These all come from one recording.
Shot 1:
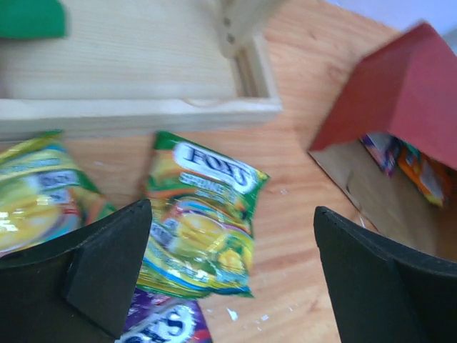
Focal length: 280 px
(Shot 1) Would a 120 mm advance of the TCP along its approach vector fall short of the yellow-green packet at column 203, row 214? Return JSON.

{"result": false}

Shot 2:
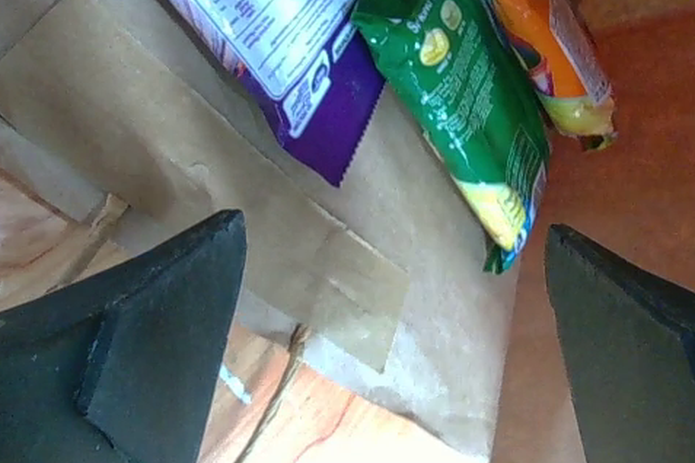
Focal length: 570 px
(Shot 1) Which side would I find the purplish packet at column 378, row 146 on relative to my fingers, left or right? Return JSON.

{"result": "right"}

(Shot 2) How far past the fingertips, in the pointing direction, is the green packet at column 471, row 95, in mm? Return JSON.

{"result_mm": 86}

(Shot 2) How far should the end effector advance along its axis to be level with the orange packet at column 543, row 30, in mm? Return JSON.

{"result_mm": 105}

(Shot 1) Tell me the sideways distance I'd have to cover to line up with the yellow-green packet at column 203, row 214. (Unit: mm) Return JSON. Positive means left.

{"left_mm": 29}

